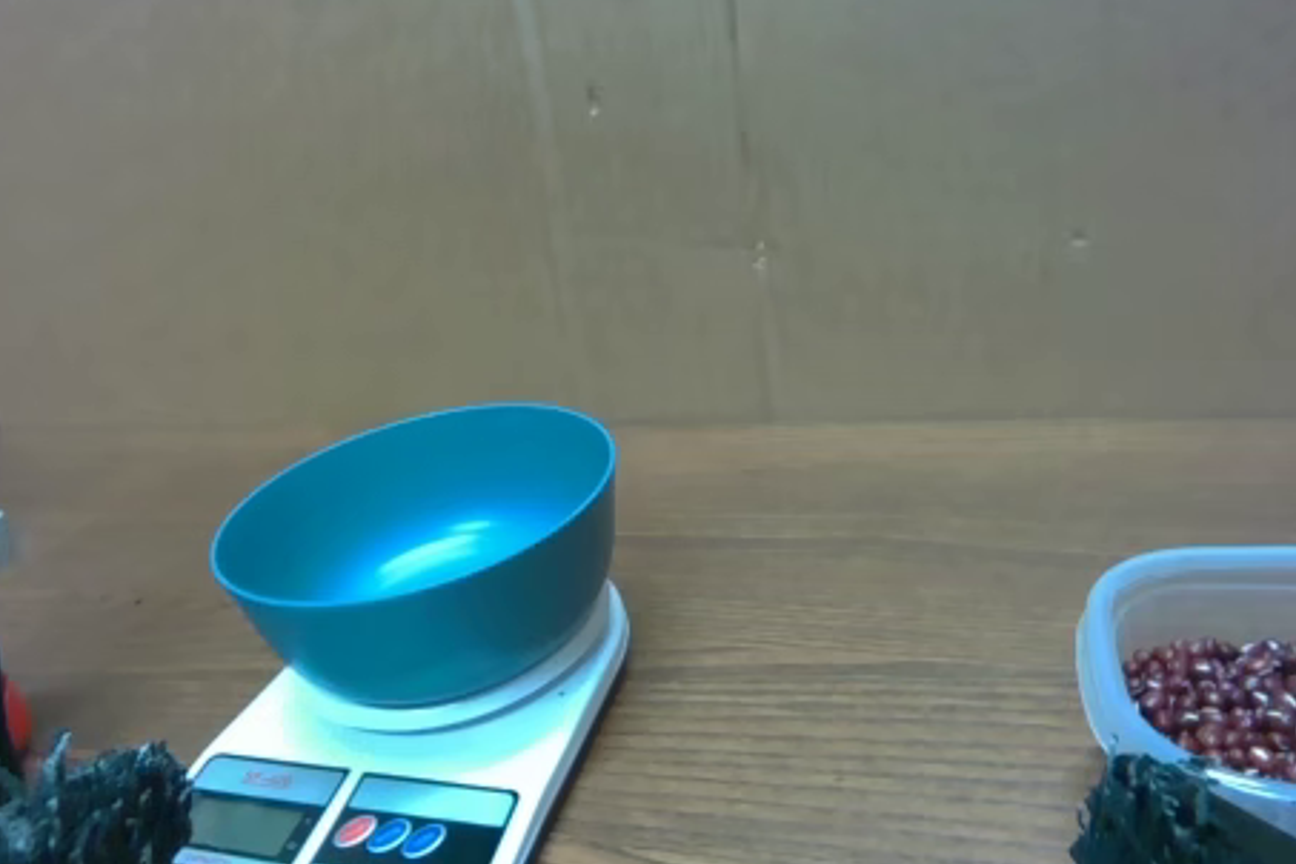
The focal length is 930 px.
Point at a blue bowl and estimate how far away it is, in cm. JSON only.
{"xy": [410, 562], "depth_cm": 46.0}
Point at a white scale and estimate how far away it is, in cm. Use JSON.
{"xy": [373, 808], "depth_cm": 33.9}
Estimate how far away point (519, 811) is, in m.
0.327
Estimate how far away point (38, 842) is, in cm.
7.1
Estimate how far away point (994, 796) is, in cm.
32.6
